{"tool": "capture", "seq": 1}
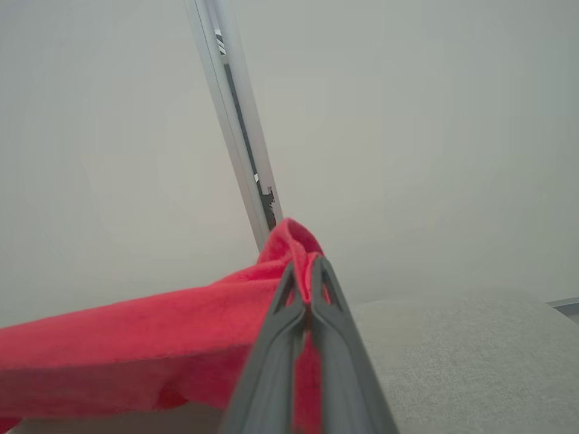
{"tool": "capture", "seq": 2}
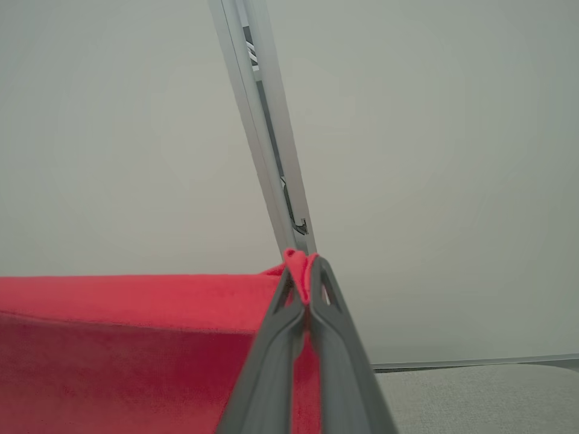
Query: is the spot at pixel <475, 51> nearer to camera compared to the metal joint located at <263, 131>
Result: yes
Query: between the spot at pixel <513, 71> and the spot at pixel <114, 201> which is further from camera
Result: the spot at pixel <114, 201>
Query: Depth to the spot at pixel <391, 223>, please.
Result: The camera is 473 mm from the spot at pixel <391, 223>.
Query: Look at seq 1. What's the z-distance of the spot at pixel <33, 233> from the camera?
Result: Looks like 679 mm.
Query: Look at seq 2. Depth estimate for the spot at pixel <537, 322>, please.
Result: About 491 mm from the camera.
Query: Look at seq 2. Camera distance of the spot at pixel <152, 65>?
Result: Somewhere near 451 mm.
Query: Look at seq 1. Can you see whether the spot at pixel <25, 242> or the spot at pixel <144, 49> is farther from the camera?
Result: The spot at pixel <25, 242> is deeper.
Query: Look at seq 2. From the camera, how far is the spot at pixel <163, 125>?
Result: Depth: 484 mm.
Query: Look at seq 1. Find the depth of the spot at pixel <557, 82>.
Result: It's about 510 mm away.
